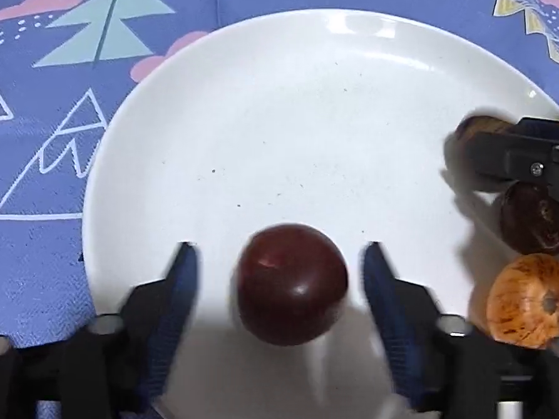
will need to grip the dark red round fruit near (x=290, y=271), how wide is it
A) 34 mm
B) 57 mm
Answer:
A) 34 mm
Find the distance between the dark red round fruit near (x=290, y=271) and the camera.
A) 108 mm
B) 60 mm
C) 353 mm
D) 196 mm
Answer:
A) 108 mm
